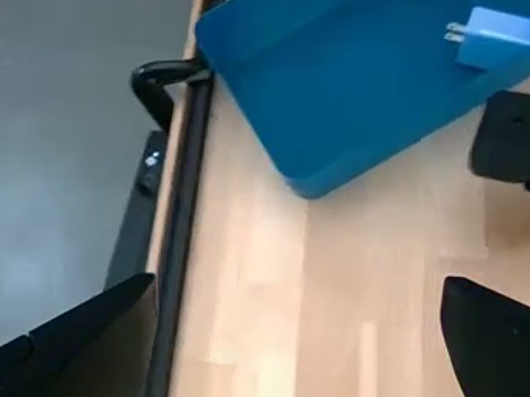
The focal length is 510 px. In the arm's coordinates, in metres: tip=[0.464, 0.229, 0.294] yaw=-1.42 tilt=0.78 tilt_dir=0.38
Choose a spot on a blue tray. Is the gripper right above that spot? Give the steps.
Blue tray: at (330, 53)
Spot straight below the gripper: (355, 389)
Gap right in the picture ≈ 0.002 m
Gap up in the picture ≈ 0.299 m
Picture right, in the arm's axes = (cos(yaw), sin(yaw)) = (cos(-1.42), sin(-1.42)) = (0.150, -0.989)
Picture up, in the arm's axes = (-sin(yaw), cos(yaw)) = (0.989, 0.150)
Move = gap right × picture right + gap up × picture up = 0.002 × (0.150, -0.989) + 0.299 × (0.989, 0.150) = (0.296, 0.043) m
New position = tip + move = (0.464, 0.229) + (0.296, 0.043) = (0.760, 0.272) m
Length of the move = √(0.296² + 0.043²) = 0.299 m
Lined up (within 0.02 m)? 0.299 ≥ 0.02, so no
